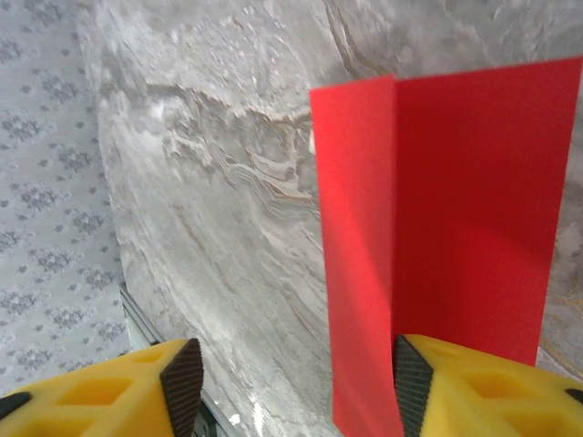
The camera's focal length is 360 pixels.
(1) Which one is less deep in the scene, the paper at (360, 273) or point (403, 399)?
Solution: Point (403, 399).
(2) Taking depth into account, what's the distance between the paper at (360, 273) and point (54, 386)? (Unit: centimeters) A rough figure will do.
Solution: 13 centimeters.
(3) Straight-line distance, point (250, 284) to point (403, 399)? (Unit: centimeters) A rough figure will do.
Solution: 18 centimeters.
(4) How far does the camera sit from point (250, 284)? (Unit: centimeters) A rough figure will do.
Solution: 26 centimeters.
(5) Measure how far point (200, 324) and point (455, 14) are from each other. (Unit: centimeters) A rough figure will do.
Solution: 35 centimeters.
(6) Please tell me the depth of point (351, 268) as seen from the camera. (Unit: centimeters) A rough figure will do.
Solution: 17 centimeters.
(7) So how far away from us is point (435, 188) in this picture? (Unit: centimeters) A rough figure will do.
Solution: 13 centimeters.
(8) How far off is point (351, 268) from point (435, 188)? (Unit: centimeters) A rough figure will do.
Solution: 6 centimeters.
